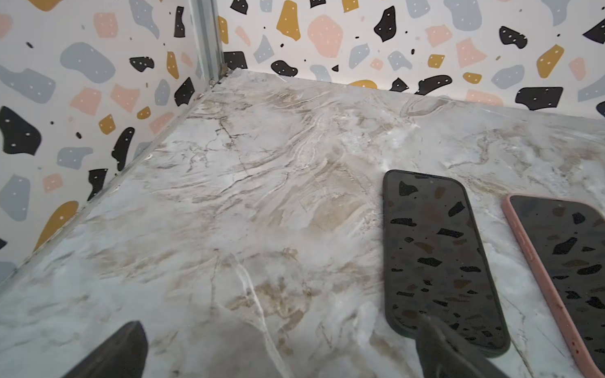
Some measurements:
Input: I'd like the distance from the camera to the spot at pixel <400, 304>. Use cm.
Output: 19.1 cm
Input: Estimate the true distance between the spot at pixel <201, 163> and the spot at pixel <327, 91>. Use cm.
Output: 22.8 cm
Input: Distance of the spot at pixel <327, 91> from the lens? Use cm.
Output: 42.5 cm
